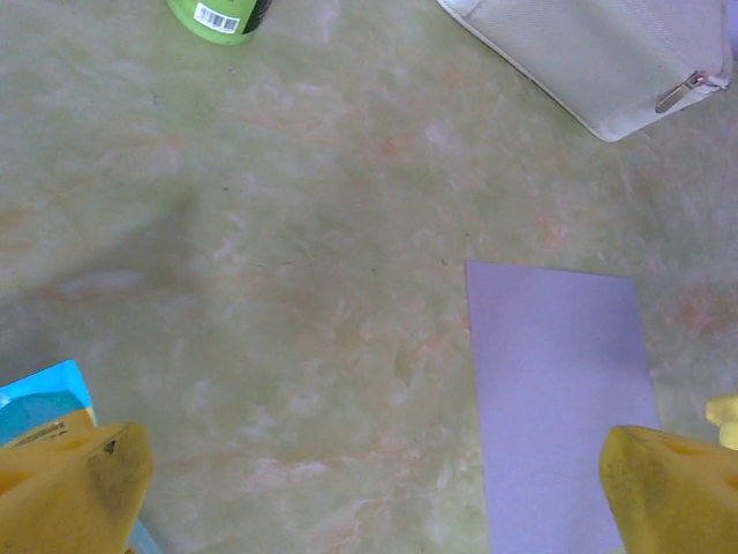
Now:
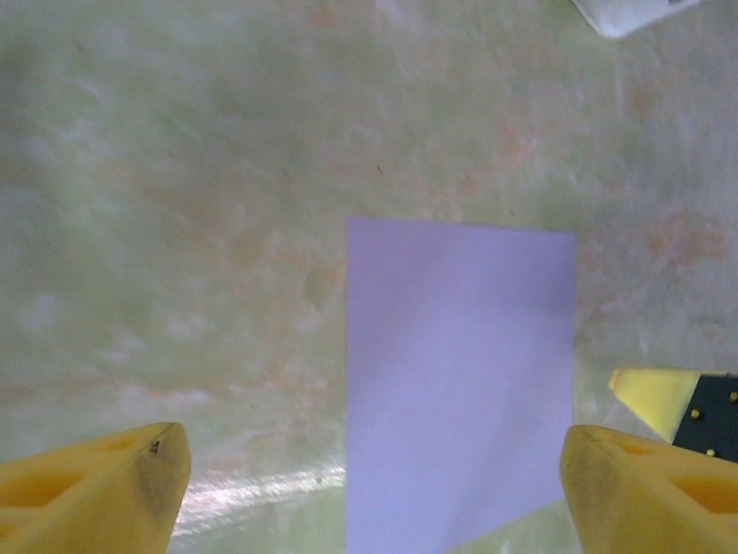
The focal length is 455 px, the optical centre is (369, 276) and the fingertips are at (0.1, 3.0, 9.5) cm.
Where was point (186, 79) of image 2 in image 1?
[297, 205]
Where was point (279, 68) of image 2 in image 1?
[362, 191]
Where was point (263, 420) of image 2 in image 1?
[370, 489]
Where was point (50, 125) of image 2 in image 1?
[206, 247]
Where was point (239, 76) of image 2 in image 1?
[334, 199]
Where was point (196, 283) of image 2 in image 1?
[311, 365]
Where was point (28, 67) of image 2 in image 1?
[192, 208]
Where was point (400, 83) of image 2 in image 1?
[452, 193]
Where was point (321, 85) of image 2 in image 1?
[393, 201]
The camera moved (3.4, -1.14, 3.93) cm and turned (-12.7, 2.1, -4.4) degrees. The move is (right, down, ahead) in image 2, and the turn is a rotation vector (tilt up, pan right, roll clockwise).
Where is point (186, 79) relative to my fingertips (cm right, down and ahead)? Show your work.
Match in image 1: (297, 205)
Lens distortion: small
Corrected for the turn = (297, 205) rotated by (12.7, -2.1, 4.4) degrees = (285, 89)
Disparity in x = 285 − 186 = 99 px
Pixels from centre = 285 − 369 = -84 px
Depth = (focal length × move right − pixels from centre × move ahead) ÷ disparity = (455 × 3.4 − (-84) × 3.93) ÷ 99 = (1547 − (-330.12)) ÷ 99 = 1877.12 ÷ 99 = 19.0 cm
Right of the camera = (x − centre x) × depth ÷ focal length = (186 − 369) × 19.0 ÷ 455 = -7.6 cm
Down from the camera = (y − centre y) × depth ÷ focal length = (79 − 276) × 19.0 ÷ 455 = -8.2 cm
From the fingertips = (right, down, depth) − fingertips = (-7.6, -8.2, 19.0) − (0.1, 3.0, 9.5) = (-7.7, -11.2, 9.5) cm
If I closed now, would that point be between the fingertips? no
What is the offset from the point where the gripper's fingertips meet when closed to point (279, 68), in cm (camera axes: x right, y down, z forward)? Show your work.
Match in image 1: (362, 191)
Lens distortion: small
Corrected for the turn = (362, 191) rotated by (12.7, -2.1, 4.4) degrees = (355, 79)
Disparity in x = 355 − 279 = 76 px
Pixels from centre = 355 − 369 = -14 px
Depth = (focal length × move right − pixels from centre × move ahead) ÷ disparity = (455 × 3.4 − (-14) × 3.93) ÷ 76 = (1547 − (-55.02)) ÷ 76 = 1602.02 ÷ 76 = 21.1 cm
Right of the camera = (x − centre x) × depth ÷ focal length = (279 − 369) × 21.1 ÷ 455 = -4.2 cm
Down from the camera = (y − centre y) × depth ÷ focal length = (68 − 276) × 21.1 ÷ 455 = -9.6 cm
From the fingertips = (right, down, depth) − fingertips = (-4.2, -9.6, 21.1) − (0.1, 3.0, 9.5) = (-4.3, -12.6, 11.6) cm
If I closed now, would that point be between the fingertips? no
